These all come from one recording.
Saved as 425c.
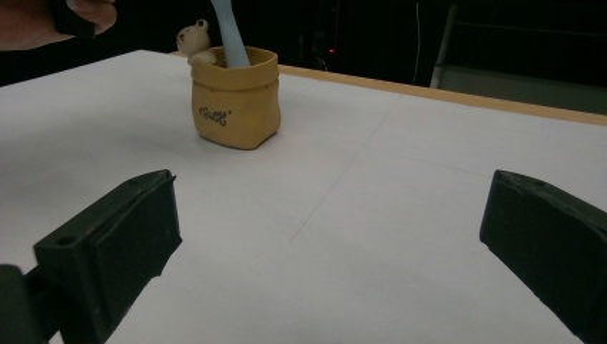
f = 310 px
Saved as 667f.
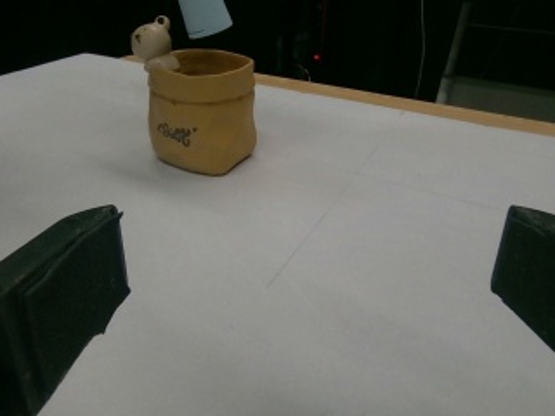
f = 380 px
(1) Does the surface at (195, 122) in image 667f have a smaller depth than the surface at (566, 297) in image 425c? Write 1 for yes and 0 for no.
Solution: 0
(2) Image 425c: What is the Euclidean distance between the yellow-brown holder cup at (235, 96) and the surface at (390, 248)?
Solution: 17.0 cm
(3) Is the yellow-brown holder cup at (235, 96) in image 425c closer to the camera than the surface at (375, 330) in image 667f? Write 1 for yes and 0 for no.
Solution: 0
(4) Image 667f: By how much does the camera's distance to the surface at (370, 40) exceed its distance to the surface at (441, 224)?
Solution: 137.7 cm
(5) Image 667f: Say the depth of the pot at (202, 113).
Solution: 25.9 cm
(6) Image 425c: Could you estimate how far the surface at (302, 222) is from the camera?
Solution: 21.0 cm
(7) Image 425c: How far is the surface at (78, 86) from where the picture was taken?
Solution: 43.9 cm
